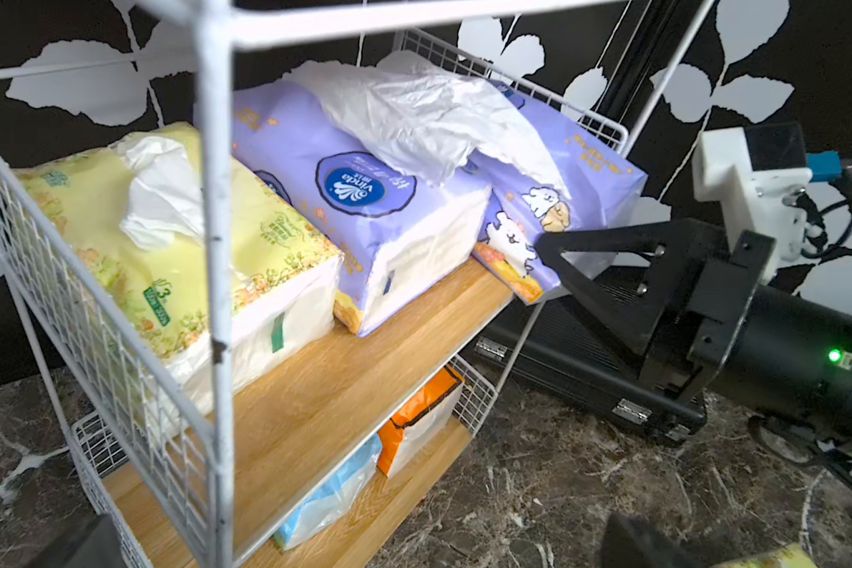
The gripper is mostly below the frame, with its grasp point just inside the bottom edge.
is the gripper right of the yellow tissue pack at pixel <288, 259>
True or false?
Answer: true
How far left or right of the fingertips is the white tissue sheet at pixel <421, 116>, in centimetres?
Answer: right by 2.5cm
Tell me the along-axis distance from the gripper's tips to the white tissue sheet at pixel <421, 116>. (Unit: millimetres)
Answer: ~169mm
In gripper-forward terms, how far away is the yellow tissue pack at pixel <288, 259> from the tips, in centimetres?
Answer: ~11.4cm
